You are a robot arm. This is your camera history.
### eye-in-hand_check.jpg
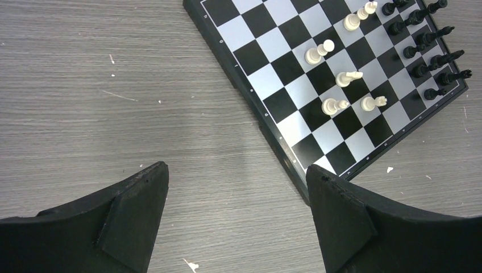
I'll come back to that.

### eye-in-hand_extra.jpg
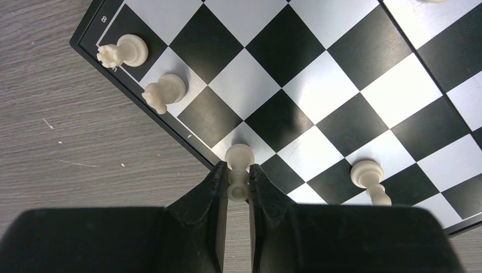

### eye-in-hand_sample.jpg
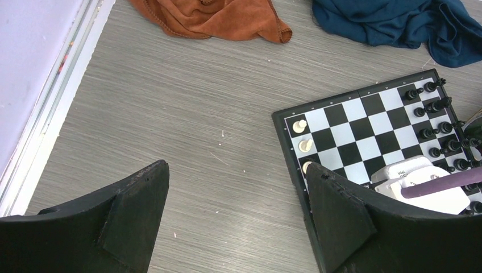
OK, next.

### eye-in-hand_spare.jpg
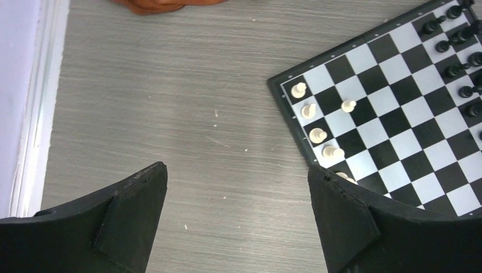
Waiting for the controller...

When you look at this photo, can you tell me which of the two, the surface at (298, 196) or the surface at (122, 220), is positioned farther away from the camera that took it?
The surface at (298, 196).
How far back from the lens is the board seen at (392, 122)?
32.1 cm.
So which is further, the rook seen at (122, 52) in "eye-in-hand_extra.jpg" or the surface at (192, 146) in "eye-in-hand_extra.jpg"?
The surface at (192, 146) in "eye-in-hand_extra.jpg".
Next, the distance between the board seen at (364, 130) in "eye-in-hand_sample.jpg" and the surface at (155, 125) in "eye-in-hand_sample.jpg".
32.4 cm.
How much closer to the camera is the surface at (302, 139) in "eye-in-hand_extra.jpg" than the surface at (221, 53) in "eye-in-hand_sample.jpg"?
24.9 cm.
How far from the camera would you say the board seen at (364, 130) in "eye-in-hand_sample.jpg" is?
37.8 cm.
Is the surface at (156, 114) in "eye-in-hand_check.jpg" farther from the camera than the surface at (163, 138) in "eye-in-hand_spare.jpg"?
Nope.
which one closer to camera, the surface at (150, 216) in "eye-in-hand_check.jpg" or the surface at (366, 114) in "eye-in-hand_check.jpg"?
The surface at (150, 216) in "eye-in-hand_check.jpg".
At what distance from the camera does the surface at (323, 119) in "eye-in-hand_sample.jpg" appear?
37.9 cm.
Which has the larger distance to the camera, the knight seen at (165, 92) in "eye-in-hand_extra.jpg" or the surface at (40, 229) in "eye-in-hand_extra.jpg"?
The knight seen at (165, 92) in "eye-in-hand_extra.jpg".
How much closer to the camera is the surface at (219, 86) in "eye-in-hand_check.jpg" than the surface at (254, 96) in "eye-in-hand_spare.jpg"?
6.3 cm.
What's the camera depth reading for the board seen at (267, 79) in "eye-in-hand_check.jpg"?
28.0 cm.
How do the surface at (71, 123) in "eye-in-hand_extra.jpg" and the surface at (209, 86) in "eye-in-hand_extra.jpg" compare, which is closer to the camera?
The surface at (209, 86) in "eye-in-hand_extra.jpg".
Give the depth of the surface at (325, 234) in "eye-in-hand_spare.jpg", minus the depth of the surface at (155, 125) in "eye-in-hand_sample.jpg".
-26.5 cm.
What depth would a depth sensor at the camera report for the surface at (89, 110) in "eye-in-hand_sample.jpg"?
38.4 cm.
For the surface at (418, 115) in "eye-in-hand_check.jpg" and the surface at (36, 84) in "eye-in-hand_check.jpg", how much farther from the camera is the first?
7.3 cm.
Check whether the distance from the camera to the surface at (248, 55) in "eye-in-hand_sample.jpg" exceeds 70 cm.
Nope.
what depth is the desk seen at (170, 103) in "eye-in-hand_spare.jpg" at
35.5 cm.
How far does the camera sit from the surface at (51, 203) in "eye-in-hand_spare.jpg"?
36.0 cm.
